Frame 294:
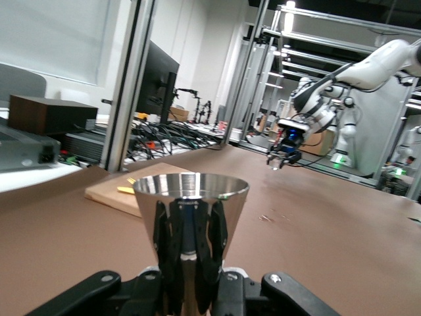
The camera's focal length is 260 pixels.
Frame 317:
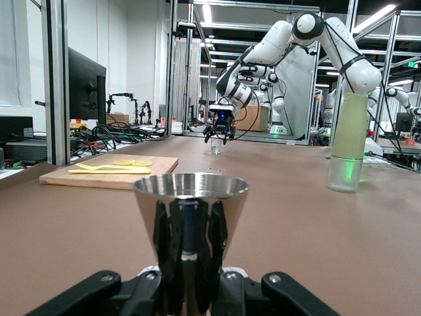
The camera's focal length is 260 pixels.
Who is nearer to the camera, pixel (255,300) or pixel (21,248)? Pixel (255,300).
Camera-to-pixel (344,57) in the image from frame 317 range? About 1011 mm.
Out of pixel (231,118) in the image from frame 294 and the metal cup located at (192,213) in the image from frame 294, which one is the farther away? Pixel (231,118) in the image from frame 294.
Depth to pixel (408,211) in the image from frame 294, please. About 1132 mm.
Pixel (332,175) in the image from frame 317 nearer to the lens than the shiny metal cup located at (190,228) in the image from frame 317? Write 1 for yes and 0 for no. 0
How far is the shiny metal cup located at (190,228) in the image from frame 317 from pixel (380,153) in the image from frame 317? About 1220 mm.
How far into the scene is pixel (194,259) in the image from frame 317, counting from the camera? About 98 mm.
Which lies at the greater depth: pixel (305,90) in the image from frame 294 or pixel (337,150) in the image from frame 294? Pixel (337,150) in the image from frame 294.
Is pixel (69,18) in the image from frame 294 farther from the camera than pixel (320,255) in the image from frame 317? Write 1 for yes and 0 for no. 1
